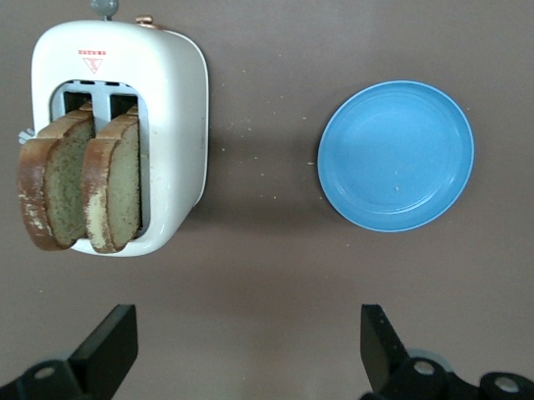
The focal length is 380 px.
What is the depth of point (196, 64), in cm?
42.1
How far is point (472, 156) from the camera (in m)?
0.480
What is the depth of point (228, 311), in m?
0.573
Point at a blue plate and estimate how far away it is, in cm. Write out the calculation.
Position in the image: (396, 149)
Edge pixels: (318, 156), (473, 156)
Span in pixels = 473 - 318 = 155 px
Physical span ≈ 19.7 cm
Depth = focal length × physical span / span in pixels = 380 × 19.7 / 155 = 48.3 cm
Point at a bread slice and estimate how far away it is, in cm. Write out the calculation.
Position in the image: (51, 157)
Edge pixels: (47, 249), (59, 118)
Span in pixels = √((59 - 47)² + (249 - 118)²) = 132 px
Physical span ≈ 10.8 cm
Depth = focal length × physical span / span in pixels = 380 × 10.8 / 132 = 31.1 cm
